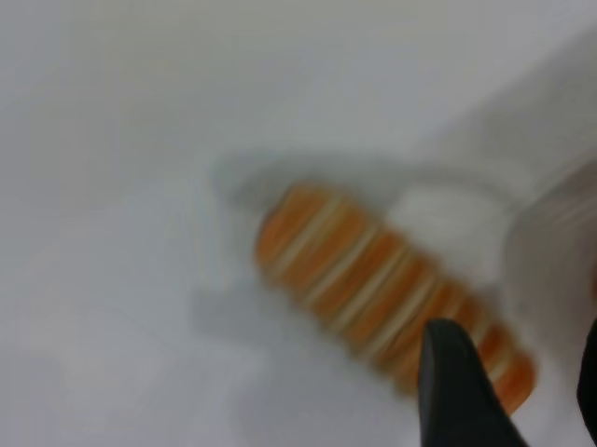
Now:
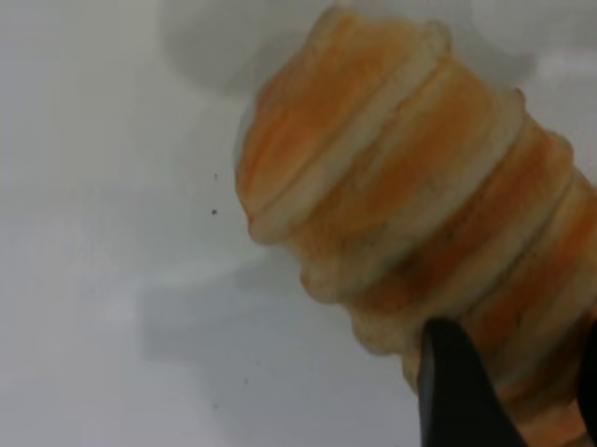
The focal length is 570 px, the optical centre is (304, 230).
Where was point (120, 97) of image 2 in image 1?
[196, 229]
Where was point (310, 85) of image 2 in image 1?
[289, 219]
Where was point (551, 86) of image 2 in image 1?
[419, 213]
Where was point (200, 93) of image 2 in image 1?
[237, 225]
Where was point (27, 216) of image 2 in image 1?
[143, 295]
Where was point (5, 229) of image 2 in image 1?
[131, 302]
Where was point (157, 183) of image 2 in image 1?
[214, 273]
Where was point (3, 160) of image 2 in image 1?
[132, 265]
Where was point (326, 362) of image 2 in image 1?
[310, 375]
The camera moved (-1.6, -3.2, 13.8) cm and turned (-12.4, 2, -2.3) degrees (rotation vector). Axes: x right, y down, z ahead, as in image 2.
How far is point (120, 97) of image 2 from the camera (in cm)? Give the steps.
In image 1: (196, 229)
Lens distortion: small
Without the rotation = (196, 229) rotated by (12.4, -2, 2.3) degrees = (175, 98)
Shift in x = 175 − 120 = 55 px
Pixels from centre = 175 − 304 = -129 px
Depth = (focal length × move right − pixels from centre × move ahead) / shift = (570 × (-1.6) − (-129) × 13.8) / 55 = (-912 − (-1780.2)) / 55 = 868.2 / 55 = 15.8 cm
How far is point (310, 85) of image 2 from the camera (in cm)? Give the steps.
In image 1: (289, 219)
Lens distortion: small
Without the rotation = (289, 219) rotated by (12.4, -2, 2.3) degrees = (271, 92)
Shift in x = 271 − 310 = -39 px
Pixels from centre = 271 − 304 = -33 px
Depth = (focal length × move right − pixels from centre × move ahead) / shift = (570 × (-1.6) − (-33) × 13.8) / (-39) = (-912 − (-455.4)) / (-39) = -456.6 / (-39) = 11.7 cm
